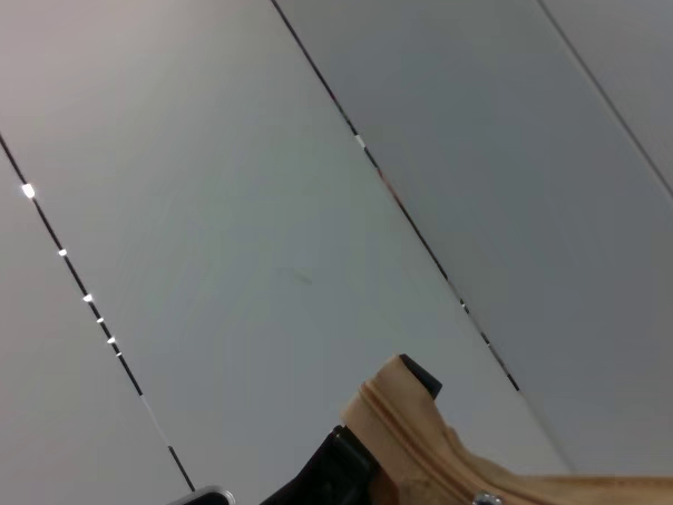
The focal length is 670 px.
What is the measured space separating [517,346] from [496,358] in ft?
0.140

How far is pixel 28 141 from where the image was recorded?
0.855 m

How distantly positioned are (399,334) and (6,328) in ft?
1.573

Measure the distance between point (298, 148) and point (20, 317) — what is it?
0.403 meters

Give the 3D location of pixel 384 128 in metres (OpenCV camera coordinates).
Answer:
(0.064, -0.164, 0.895)

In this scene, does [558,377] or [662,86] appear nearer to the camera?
[662,86]

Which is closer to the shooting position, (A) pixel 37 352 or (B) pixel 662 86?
(B) pixel 662 86

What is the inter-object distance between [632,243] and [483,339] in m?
0.291

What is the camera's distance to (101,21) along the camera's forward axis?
907 millimetres

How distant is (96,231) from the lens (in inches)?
33.28

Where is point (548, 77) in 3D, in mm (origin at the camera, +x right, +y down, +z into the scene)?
(204, -168, 653)

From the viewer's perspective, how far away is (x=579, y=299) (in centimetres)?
75.2

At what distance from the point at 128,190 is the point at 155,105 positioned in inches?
4.77

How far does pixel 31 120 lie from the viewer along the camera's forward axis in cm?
86.2

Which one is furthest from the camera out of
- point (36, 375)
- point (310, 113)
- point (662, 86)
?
point (310, 113)

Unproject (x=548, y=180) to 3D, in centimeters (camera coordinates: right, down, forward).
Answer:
(22.2, -7.6, 71.0)

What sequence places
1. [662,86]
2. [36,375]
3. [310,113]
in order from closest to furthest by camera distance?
[662,86], [36,375], [310,113]

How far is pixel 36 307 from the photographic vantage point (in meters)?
0.814

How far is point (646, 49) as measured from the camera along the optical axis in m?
0.564

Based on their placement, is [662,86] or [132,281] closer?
[662,86]

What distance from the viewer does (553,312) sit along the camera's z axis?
79.4cm

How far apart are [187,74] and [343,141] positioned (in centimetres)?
22.7

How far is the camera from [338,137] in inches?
36.54
